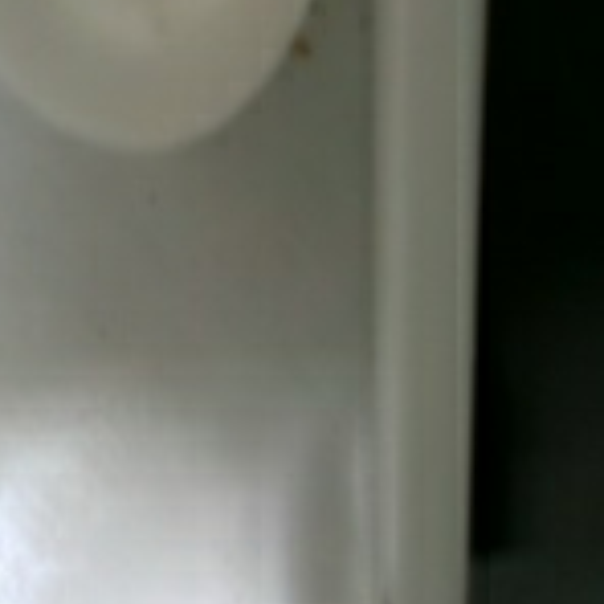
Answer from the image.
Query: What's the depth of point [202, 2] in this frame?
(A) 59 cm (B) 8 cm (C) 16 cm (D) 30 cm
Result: B
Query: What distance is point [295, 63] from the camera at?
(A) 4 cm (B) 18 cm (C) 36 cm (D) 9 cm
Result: D
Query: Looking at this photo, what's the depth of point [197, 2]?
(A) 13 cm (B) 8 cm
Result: B
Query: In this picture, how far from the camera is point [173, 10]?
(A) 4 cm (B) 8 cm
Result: B
